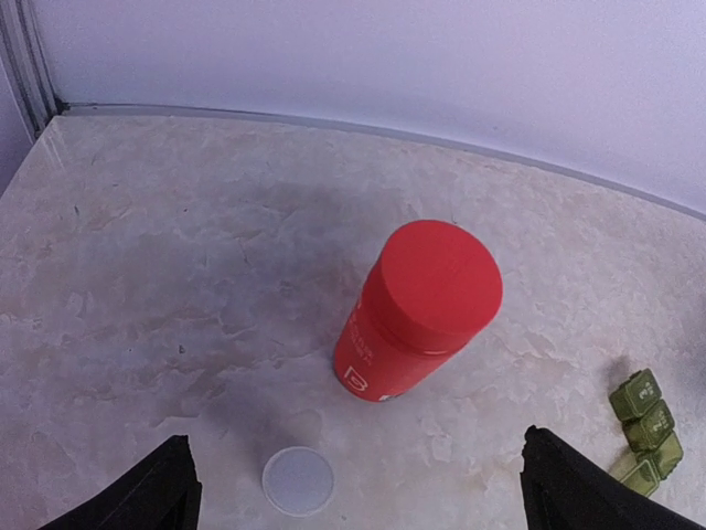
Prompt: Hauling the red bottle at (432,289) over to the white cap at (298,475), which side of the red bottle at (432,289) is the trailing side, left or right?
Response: Right.

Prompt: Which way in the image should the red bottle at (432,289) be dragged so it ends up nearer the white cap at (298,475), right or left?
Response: Left.

